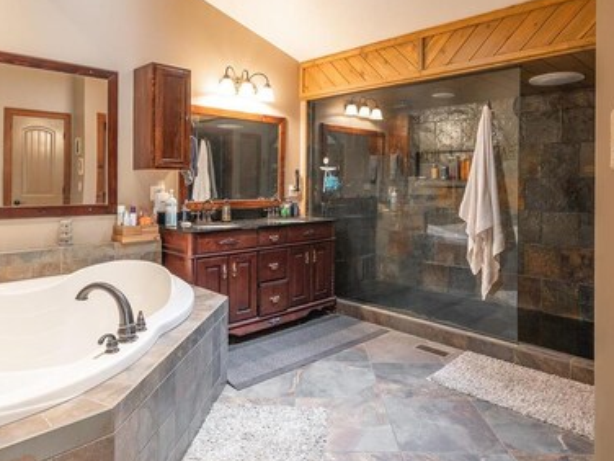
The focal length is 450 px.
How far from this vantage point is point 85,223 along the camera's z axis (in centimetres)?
322

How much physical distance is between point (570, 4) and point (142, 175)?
3183 millimetres

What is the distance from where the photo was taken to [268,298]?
12.1 feet

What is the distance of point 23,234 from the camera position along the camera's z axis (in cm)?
296

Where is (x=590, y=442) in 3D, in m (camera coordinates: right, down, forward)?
(1.36, 1.01, 2.22)

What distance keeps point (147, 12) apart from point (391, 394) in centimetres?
326

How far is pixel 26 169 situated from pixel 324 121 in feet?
8.62

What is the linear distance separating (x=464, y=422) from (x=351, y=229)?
2.27 meters

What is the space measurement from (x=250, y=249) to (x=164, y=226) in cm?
69

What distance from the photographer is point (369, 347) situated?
3469 millimetres

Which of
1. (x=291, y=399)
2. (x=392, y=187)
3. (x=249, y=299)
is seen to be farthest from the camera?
(x=392, y=187)

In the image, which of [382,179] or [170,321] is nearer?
[170,321]

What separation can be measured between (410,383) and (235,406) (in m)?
1.09

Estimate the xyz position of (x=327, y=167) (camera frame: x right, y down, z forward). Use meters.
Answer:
(0.21, -0.64, 4.50)

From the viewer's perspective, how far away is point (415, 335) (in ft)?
12.2

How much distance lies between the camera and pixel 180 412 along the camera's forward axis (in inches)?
79.2

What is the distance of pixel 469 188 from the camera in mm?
3379

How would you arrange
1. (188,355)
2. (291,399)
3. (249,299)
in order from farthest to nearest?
(249,299)
(291,399)
(188,355)

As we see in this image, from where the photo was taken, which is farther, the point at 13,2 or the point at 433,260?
the point at 433,260

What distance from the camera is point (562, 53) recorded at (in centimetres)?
282

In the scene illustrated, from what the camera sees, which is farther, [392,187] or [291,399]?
[392,187]

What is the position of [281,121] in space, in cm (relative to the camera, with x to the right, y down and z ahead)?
(-25, -108, 440)

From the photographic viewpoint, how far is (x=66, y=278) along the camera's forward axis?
2803 mm
